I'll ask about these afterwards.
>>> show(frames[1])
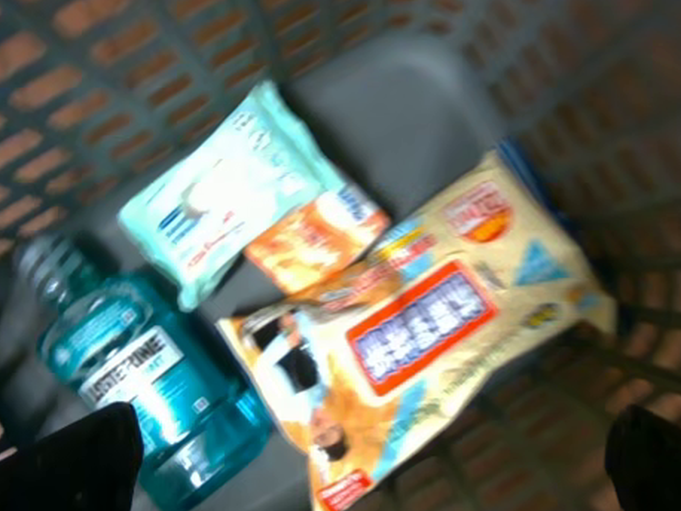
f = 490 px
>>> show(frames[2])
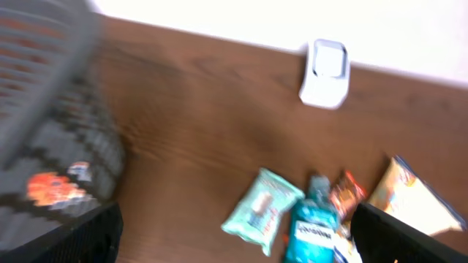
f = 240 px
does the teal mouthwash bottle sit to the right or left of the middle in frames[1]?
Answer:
left
